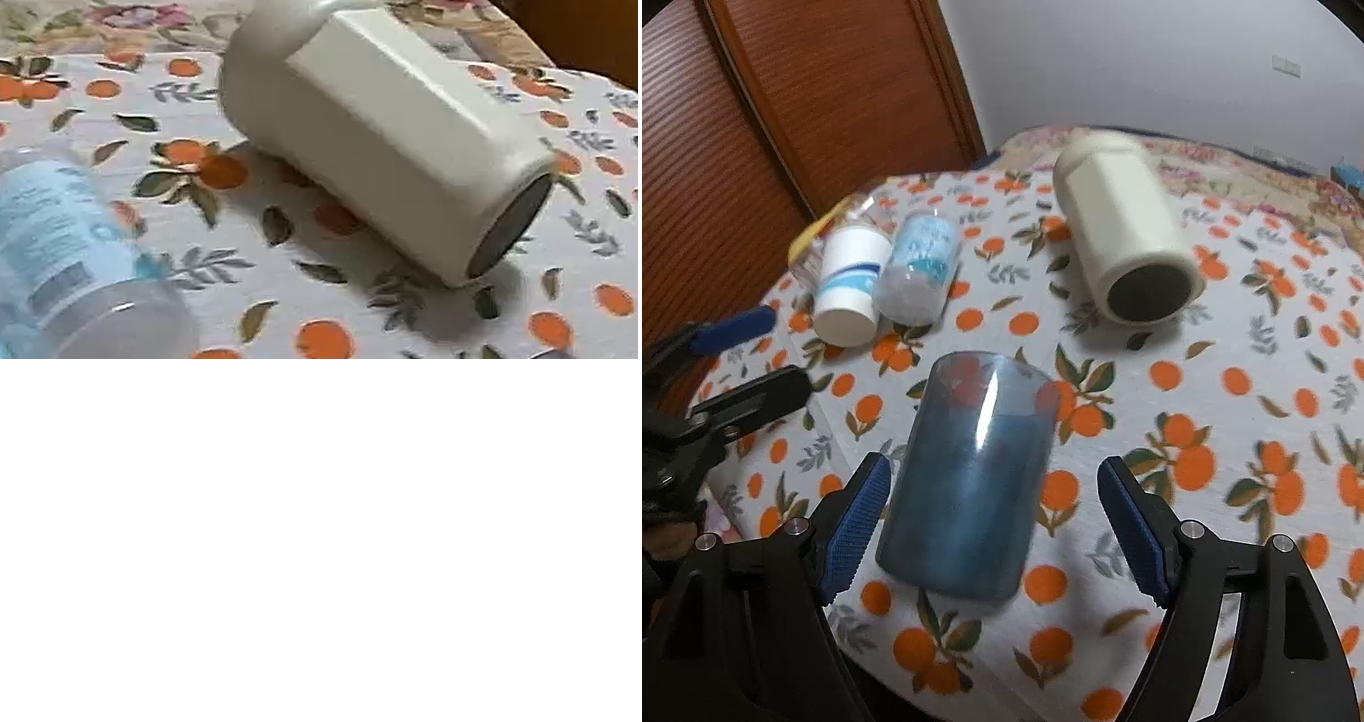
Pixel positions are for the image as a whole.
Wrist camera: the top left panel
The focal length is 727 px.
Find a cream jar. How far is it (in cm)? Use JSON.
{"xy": [386, 140], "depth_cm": 26.8}
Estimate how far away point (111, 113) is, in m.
0.358
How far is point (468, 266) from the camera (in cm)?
27.5
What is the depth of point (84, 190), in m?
0.221
